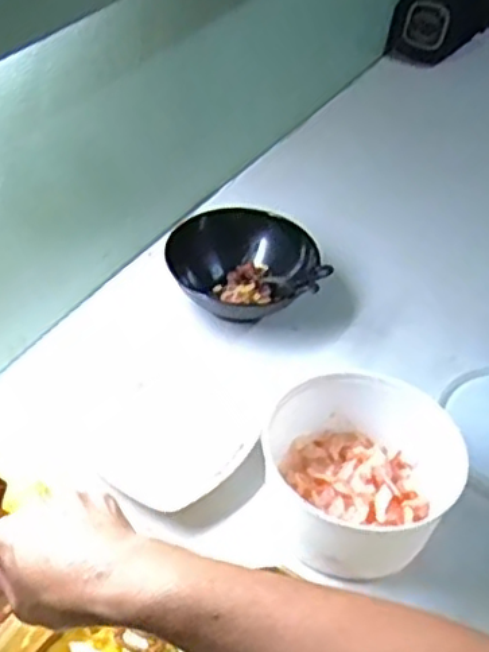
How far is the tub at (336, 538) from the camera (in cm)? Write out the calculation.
Edges: (364, 373), (364, 581)
True span ≈ 18.0 cm
Apparent span = 581 − 373 = 208 px
Focal length ≈ 810 px
Depth = focal length × true span ÷ apparent span = 810 × 18.0 ÷ 208 = 70.1 cm
